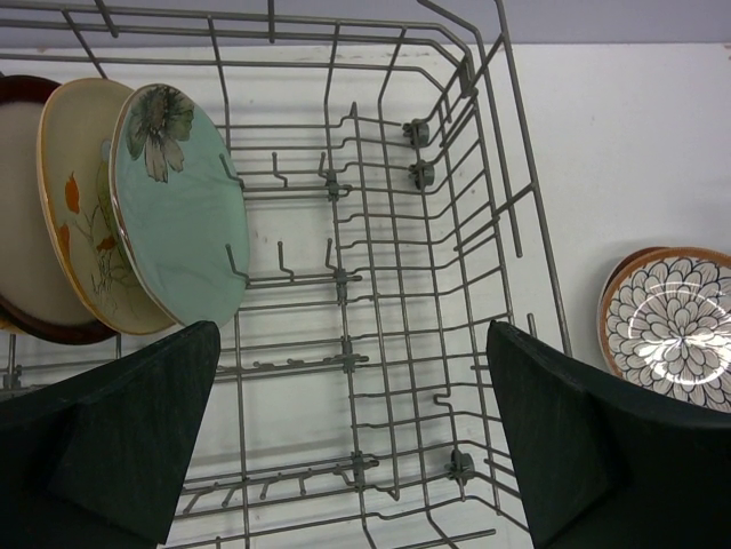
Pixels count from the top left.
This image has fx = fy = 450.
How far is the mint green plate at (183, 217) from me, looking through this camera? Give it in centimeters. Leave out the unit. 35.8
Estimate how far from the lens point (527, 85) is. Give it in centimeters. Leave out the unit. 59.5
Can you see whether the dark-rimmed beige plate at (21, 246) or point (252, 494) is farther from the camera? point (252, 494)
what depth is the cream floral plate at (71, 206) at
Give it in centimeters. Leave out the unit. 29.6
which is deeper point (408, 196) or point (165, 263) point (408, 196)
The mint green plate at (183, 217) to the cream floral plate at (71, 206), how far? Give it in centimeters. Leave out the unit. 8.0
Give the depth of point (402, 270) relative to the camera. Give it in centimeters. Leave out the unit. 51.1
